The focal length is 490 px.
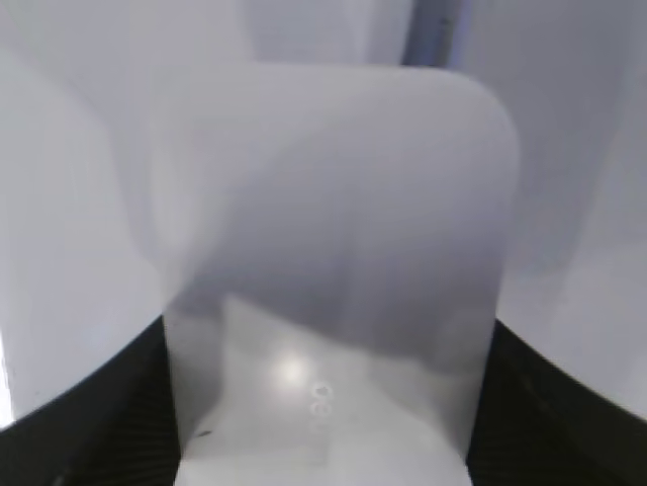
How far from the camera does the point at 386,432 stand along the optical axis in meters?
0.104

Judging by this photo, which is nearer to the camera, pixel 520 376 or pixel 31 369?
pixel 520 376

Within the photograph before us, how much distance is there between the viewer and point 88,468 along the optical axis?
62 millimetres

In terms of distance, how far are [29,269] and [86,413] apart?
0.128 meters

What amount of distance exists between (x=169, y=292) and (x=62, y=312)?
0.382ft

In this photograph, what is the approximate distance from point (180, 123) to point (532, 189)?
0.136 meters

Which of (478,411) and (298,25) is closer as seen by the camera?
(478,411)

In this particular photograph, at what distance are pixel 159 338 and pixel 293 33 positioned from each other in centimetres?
10.1

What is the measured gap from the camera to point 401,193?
3.40 inches

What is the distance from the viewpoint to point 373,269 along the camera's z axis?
9.1 centimetres

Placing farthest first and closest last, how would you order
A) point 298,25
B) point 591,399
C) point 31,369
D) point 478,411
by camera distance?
point 31,369, point 298,25, point 478,411, point 591,399

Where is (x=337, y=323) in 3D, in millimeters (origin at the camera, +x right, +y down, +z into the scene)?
(2, 19, 95)

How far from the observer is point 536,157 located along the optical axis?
17.4 centimetres

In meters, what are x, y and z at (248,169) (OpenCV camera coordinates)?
(-0.013, -0.009, 0.085)

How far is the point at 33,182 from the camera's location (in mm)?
168

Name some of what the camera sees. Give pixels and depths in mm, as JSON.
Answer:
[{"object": "eraser", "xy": [333, 273], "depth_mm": 91}]

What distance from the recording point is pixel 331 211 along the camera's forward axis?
88mm

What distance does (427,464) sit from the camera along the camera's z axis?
0.349ft
